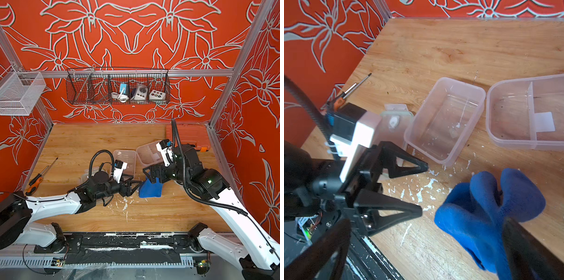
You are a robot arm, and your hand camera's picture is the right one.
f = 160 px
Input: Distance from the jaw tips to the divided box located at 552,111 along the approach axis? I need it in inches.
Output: 10.9
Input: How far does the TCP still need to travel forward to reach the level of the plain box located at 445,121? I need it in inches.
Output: 13.9
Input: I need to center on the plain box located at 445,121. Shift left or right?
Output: right
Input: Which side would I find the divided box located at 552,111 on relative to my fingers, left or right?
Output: right
